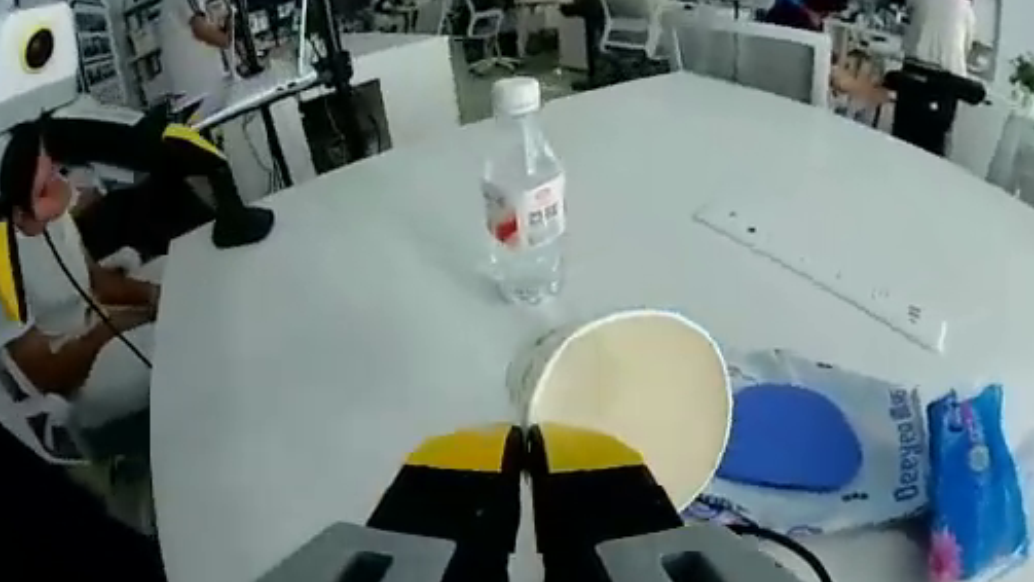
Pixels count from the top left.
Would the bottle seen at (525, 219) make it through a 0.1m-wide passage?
Yes.
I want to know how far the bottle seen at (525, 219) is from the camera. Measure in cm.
Roughly 30.6cm.
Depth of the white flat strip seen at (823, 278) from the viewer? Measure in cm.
Roughly 35.0cm.
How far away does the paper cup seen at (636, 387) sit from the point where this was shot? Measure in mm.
Roughly 134mm.
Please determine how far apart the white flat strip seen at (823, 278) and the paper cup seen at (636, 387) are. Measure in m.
Roughly 0.340m.
